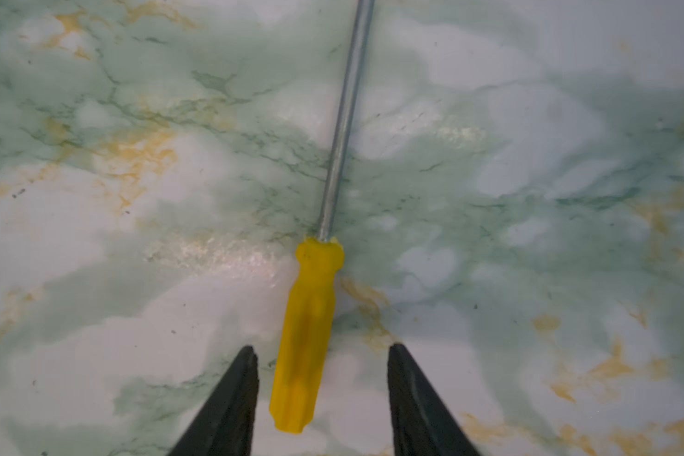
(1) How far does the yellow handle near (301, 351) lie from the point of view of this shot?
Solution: About 11.2 centimeters.
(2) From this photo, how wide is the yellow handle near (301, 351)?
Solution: The yellow handle near (301, 351): about 1.7 centimeters.
